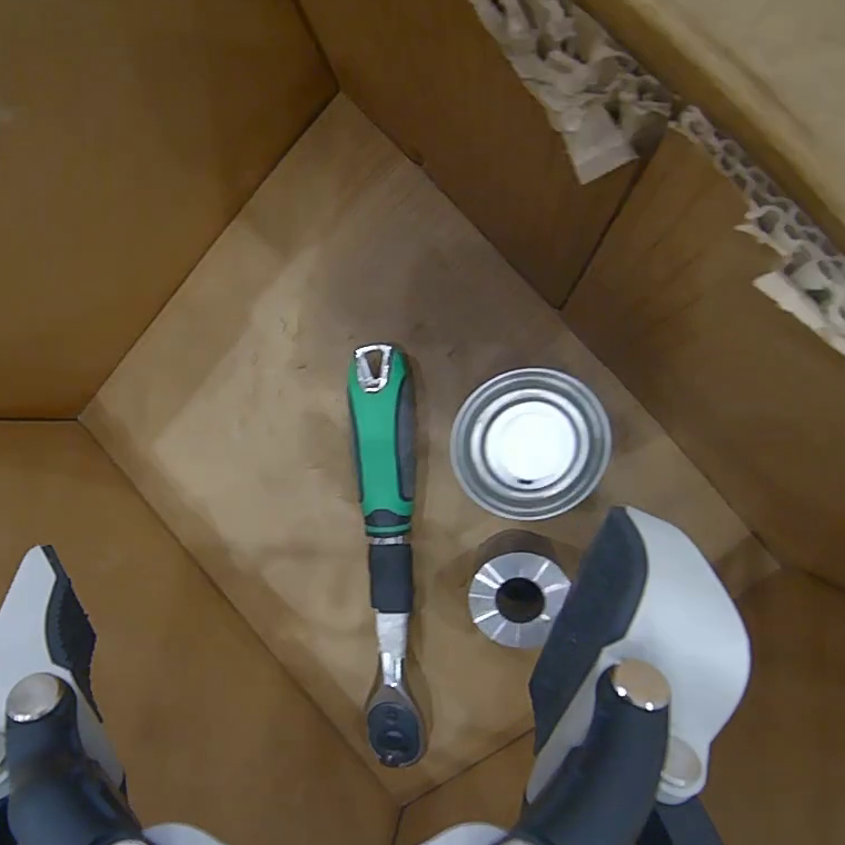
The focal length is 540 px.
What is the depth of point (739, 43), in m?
0.071
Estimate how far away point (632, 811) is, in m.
0.063
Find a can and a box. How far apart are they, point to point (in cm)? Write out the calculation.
Can: pixel (530, 440), depth ≈ 14.7 cm
Box: pixel (37, 236), depth ≈ 19.8 cm
Difference across the image ≈ 18.6 cm
Depth difference = 19.8 − 14.7 = 5.1 cm
Straight-line distance = √(difference across the image² + depth difference²) = √(18.6² + 5.1²) = 19.3 cm
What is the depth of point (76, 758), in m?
0.073
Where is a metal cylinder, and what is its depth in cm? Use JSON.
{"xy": [522, 583], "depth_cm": 20.8}
